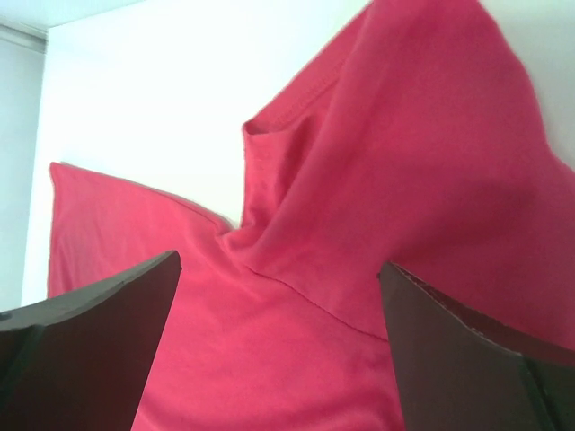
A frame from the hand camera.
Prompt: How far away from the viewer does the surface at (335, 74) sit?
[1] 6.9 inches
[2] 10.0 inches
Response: 1

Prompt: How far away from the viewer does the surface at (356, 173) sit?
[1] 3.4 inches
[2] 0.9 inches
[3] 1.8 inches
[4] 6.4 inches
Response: 4

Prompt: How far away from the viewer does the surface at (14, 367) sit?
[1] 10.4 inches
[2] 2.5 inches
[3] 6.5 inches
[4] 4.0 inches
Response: 2

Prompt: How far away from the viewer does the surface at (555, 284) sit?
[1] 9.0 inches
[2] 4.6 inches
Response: 2

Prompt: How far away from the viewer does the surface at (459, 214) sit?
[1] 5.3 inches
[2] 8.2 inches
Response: 1

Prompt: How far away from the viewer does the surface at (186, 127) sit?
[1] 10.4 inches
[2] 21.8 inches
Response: 1

